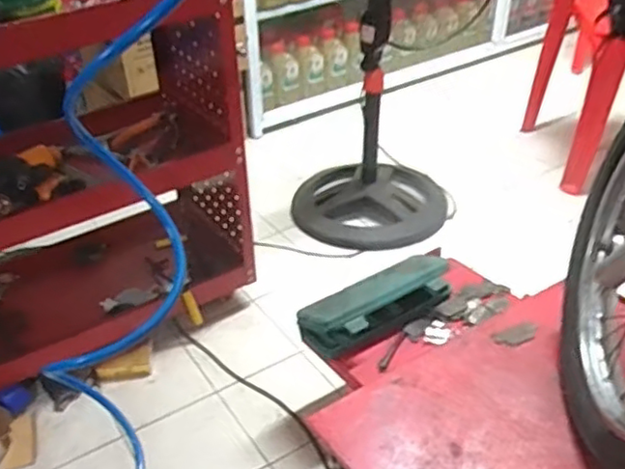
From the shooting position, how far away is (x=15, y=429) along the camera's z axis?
1120mm

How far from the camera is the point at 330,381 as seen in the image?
1.232 meters

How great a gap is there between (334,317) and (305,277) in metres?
0.432

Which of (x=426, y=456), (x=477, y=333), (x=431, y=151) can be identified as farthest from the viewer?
(x=431, y=151)

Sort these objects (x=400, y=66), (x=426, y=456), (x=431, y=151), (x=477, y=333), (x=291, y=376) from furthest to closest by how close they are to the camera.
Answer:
(x=400, y=66), (x=431, y=151), (x=291, y=376), (x=477, y=333), (x=426, y=456)

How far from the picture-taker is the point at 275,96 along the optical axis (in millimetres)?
2008

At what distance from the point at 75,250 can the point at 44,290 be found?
118 mm

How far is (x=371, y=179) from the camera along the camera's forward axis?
5.430 ft

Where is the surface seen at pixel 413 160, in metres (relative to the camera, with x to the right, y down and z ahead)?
(0.281, -0.207, 1.877)

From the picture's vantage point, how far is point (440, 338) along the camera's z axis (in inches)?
43.06

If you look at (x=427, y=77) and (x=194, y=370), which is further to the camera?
(x=427, y=77)

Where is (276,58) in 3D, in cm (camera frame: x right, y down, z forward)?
(-11.4, -53.1, 196.1)

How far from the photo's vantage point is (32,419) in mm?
1136

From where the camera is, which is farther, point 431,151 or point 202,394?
point 431,151

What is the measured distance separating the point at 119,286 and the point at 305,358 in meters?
0.463

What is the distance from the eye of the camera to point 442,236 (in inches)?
64.54

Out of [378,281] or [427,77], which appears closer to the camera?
[378,281]

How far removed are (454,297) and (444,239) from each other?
0.492m

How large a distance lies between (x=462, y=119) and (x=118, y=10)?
4.095ft

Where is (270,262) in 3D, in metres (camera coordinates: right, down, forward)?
(-0.096, 0.063, 1.439)

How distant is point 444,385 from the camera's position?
101.1 cm

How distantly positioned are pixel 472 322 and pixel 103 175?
0.738 meters

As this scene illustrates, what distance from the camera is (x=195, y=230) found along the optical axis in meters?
1.476
